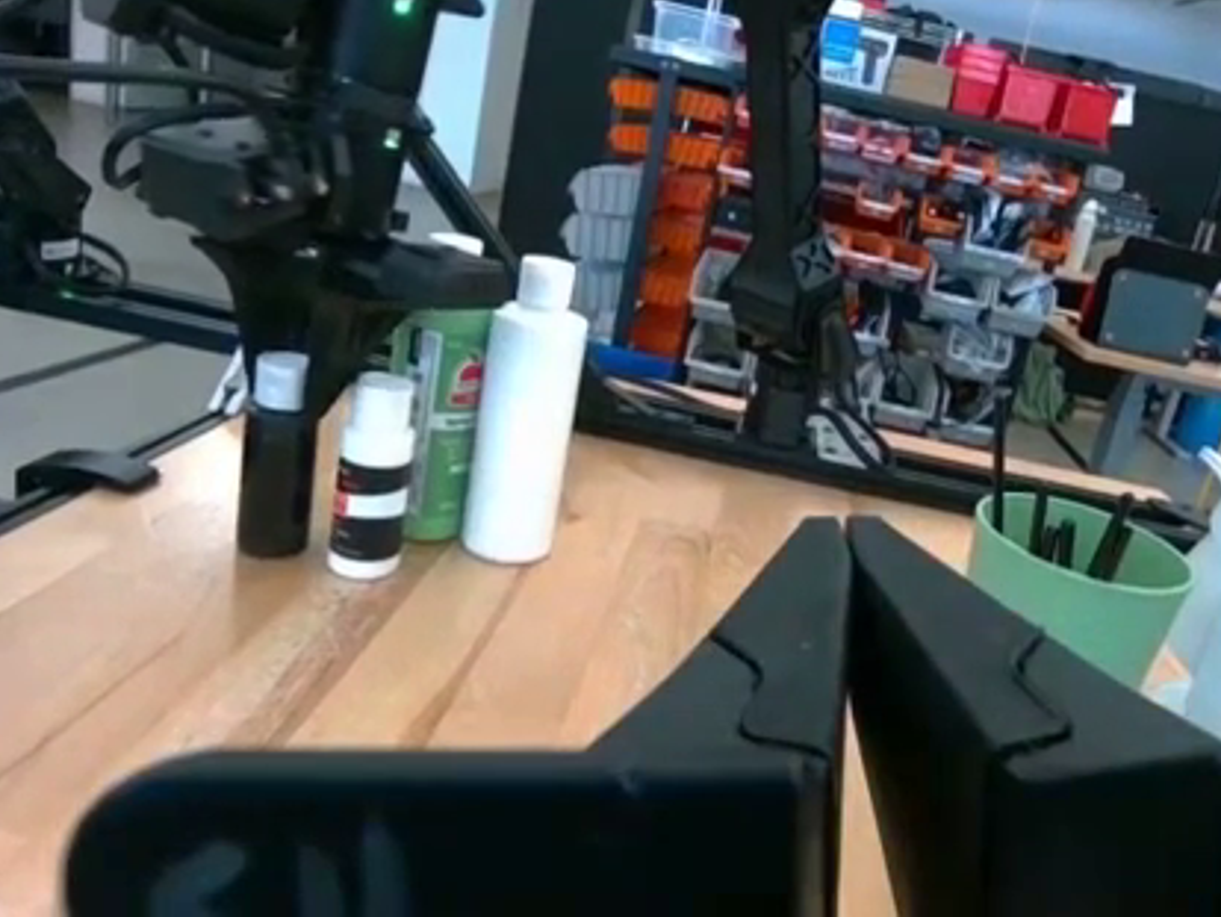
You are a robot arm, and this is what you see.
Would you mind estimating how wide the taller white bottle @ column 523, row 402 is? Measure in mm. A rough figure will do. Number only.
46
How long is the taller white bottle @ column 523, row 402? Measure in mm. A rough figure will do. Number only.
163
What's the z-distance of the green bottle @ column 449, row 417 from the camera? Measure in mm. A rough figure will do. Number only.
489
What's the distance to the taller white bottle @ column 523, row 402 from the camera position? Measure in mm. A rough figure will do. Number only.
491
